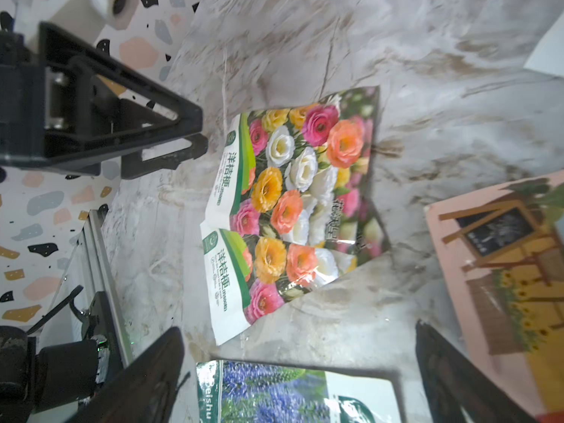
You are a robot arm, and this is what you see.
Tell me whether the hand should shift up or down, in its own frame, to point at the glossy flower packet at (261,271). down
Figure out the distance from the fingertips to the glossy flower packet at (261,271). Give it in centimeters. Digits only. 12.2
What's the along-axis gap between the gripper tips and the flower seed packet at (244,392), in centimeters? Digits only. 4.9
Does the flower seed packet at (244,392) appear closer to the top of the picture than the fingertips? No
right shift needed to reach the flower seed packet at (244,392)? No
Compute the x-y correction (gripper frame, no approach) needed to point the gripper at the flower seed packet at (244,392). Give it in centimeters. 4.5 to the left, 12.7 down
